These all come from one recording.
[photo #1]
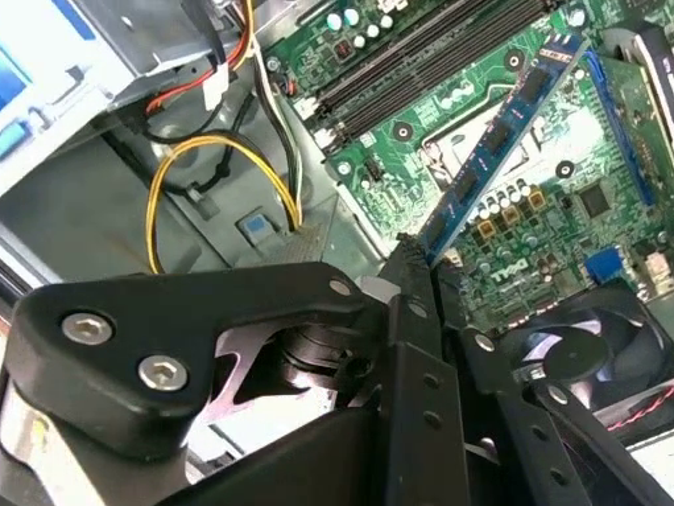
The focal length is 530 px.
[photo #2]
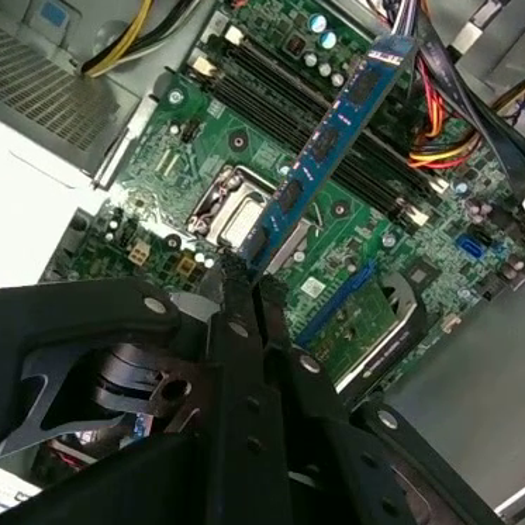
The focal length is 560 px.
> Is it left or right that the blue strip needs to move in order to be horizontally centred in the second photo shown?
left
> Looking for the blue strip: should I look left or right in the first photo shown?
left
